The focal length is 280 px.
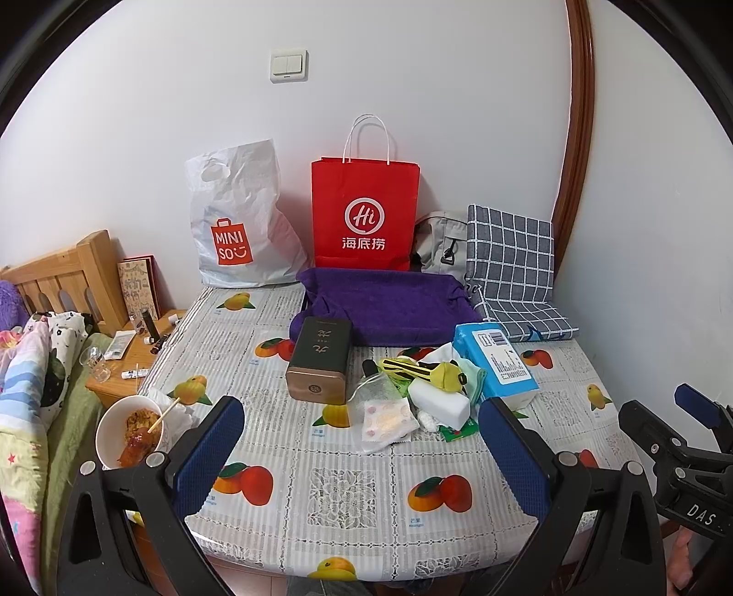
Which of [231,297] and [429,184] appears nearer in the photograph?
[231,297]

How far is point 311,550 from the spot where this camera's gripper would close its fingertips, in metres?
0.244

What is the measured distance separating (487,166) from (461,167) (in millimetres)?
79

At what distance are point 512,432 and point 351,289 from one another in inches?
21.92

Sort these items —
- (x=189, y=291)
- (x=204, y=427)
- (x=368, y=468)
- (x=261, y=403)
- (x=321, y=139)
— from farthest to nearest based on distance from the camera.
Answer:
(x=189, y=291), (x=321, y=139), (x=261, y=403), (x=368, y=468), (x=204, y=427)

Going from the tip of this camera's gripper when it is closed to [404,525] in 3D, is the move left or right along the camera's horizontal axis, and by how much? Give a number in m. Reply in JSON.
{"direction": "right", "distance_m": 0.049}

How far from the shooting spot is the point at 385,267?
659 mm

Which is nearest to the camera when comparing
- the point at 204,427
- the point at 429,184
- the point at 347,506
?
the point at 204,427

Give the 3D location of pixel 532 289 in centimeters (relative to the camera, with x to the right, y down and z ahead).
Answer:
(42.5, -7.4, 61.0)

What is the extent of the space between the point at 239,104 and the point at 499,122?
2.184 feet

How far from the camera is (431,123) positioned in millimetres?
558

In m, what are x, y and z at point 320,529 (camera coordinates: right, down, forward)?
(-0.047, 0.236, 0.249)

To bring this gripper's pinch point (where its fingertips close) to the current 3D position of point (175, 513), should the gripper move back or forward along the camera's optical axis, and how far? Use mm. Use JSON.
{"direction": "back", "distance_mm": 86}

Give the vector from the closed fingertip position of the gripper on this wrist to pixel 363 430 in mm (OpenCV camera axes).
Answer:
(3, 114, 223)

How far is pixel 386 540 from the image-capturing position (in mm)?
242

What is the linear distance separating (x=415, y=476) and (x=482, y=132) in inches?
30.18

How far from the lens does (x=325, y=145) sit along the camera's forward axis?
23.06 inches

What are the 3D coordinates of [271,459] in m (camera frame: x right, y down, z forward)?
(-0.115, 0.179, 0.315)

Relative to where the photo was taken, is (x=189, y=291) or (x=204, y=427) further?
(x=189, y=291)

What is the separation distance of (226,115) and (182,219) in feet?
1.059

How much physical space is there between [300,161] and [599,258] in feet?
2.742

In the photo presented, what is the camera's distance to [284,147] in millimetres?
581

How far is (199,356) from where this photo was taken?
440 mm

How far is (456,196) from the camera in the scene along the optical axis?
0.677 metres

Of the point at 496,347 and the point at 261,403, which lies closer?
the point at 261,403

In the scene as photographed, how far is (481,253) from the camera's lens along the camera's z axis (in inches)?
22.45

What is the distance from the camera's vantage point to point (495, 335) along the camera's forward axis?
1.451 feet
